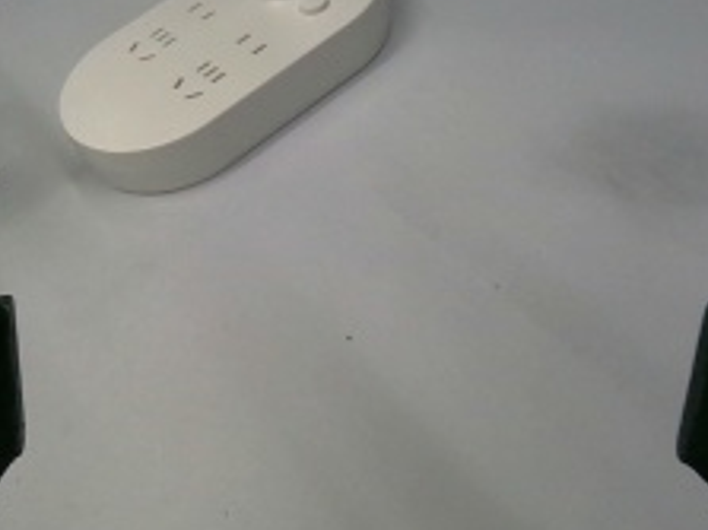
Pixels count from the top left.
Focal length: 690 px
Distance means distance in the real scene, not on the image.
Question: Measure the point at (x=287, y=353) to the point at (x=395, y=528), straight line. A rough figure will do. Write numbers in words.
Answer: Seven centimetres

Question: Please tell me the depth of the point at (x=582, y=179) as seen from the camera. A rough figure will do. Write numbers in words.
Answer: Twenty-nine centimetres

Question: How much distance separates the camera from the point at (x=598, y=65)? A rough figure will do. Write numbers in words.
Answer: Thirty-two centimetres

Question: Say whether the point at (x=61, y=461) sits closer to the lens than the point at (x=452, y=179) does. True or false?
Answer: True

